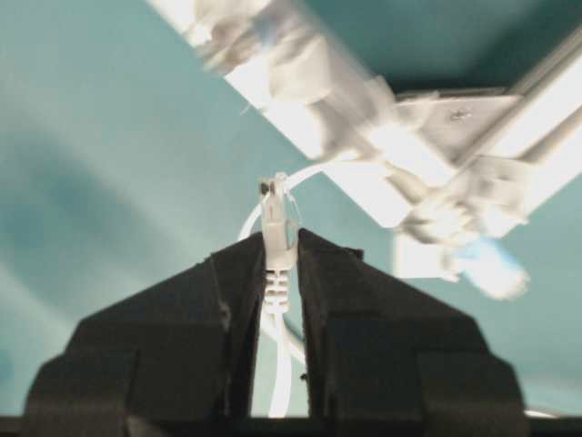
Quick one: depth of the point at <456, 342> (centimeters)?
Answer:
8.1 cm
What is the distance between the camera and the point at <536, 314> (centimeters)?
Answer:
24.6 cm
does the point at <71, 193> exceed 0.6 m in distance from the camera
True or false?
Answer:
false
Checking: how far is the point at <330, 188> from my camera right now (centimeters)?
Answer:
23.5 cm
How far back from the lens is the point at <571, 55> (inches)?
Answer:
7.3 in
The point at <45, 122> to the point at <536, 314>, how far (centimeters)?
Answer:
21.7 cm
